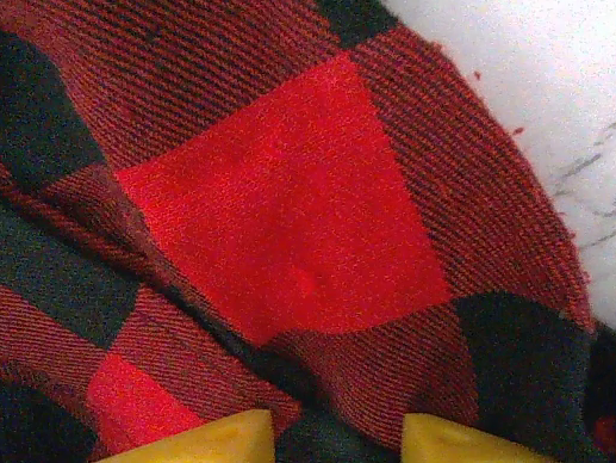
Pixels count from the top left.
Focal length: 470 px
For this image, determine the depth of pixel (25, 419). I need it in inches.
roughly 4in

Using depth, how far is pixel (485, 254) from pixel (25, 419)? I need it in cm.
roughly 11cm

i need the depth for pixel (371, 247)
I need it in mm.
roughly 73mm

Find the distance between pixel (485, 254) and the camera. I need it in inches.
roughly 3in

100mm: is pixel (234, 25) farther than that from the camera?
no

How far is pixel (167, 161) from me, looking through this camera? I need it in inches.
roughly 3in

